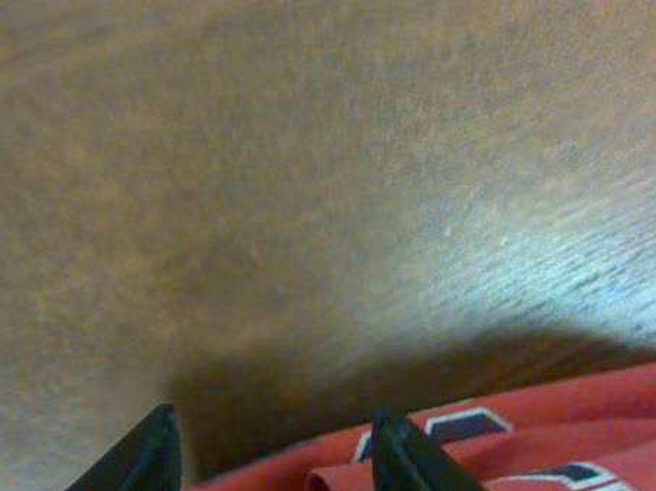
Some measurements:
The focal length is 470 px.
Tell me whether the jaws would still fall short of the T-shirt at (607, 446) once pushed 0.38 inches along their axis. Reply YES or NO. YES
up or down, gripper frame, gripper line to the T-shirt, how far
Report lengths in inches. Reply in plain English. On the wrist cam picture, the T-shirt is away from where the fingers aim, vertically, by 1.2 inches down.
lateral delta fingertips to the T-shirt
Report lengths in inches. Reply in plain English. The side-to-side move that centers the gripper on the T-shirt is 3.6 inches to the right.
